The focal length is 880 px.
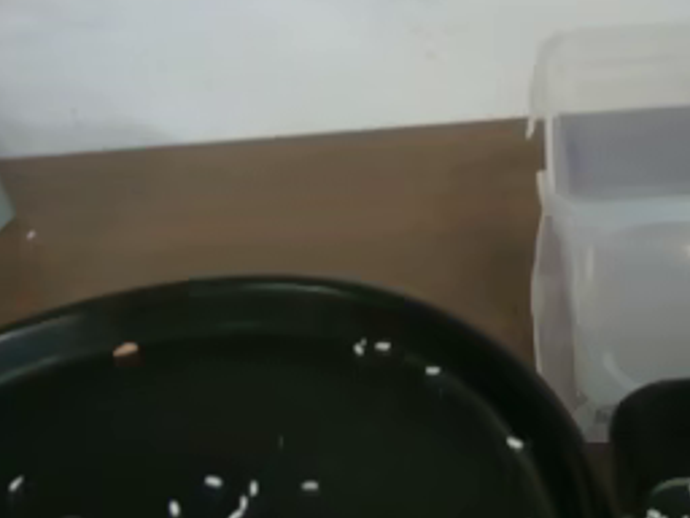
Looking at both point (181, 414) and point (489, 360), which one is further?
point (181, 414)

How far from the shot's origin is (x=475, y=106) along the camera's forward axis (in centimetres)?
61.4

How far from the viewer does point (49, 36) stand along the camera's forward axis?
2.135 ft

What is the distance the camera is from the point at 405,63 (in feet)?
1.994

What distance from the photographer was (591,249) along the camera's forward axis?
0.287 m

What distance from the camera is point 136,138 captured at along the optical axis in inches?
26.85

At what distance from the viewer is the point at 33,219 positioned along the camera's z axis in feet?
2.004

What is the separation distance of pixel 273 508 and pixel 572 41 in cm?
25.8

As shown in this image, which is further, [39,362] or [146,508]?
[39,362]

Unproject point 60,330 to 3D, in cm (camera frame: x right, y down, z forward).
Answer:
(-13.2, 3.4, 45.6)

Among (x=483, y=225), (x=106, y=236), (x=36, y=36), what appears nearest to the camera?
(x=483, y=225)

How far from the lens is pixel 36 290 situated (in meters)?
0.529

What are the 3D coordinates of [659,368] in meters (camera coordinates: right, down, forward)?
(0.119, 0.042, 0.318)

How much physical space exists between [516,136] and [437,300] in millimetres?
192

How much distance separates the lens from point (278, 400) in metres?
0.392

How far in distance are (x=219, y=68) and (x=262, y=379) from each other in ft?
0.987

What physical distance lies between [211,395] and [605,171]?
0.228 m

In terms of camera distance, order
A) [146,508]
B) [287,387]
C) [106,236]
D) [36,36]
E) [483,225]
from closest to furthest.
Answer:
[146,508] < [287,387] < [483,225] < [106,236] < [36,36]

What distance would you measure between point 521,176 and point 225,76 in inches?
9.05

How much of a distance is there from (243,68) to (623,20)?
0.265 meters

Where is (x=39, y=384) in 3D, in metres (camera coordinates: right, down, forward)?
(-0.137, 0.058, 0.442)

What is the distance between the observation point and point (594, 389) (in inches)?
13.10

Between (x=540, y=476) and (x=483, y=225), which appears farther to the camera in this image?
(x=483, y=225)
